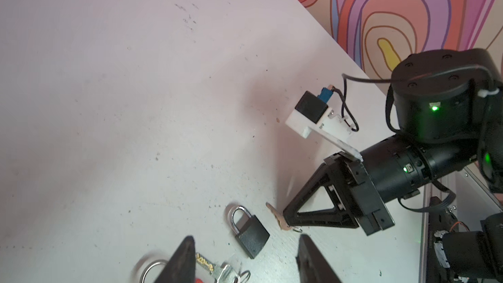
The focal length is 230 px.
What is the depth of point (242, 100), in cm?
33.8
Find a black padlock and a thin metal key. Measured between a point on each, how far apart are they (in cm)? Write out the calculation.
Black padlock: at (252, 237), depth ≈ 24.9 cm
Thin metal key: at (229, 281), depth ≈ 23.1 cm
Difference in the image plane ≈ 4.1 cm
Depth difference = 24.9 − 23.1 = 1.8 cm
Straight-line distance = √(difference in the image plane² + depth difference²) = √(4.1² + 1.8²) = 4.5 cm
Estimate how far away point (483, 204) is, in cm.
55.4
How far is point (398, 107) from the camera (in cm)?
21.8
